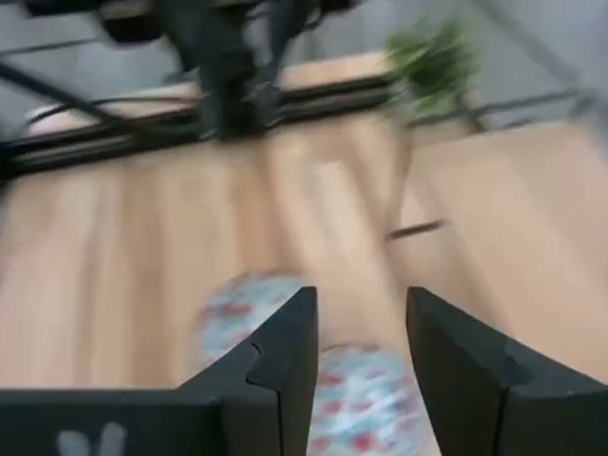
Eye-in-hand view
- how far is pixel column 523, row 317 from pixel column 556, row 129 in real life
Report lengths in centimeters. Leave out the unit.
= 23.7
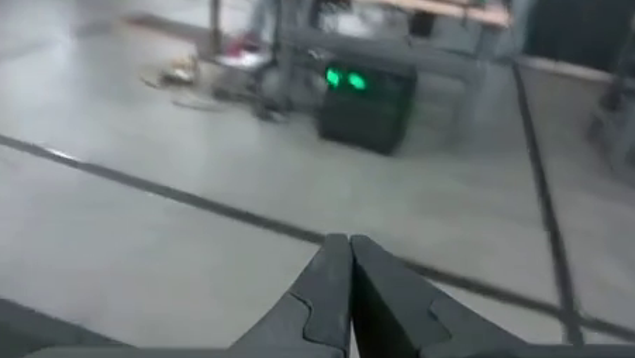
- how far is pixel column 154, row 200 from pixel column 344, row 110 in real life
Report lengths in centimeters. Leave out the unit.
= 117.3
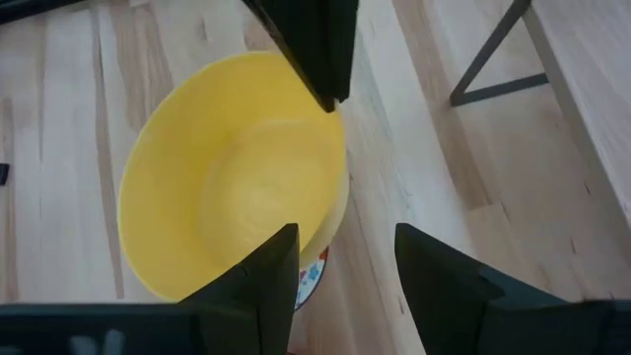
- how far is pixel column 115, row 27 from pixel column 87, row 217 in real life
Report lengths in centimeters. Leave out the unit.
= 23.6
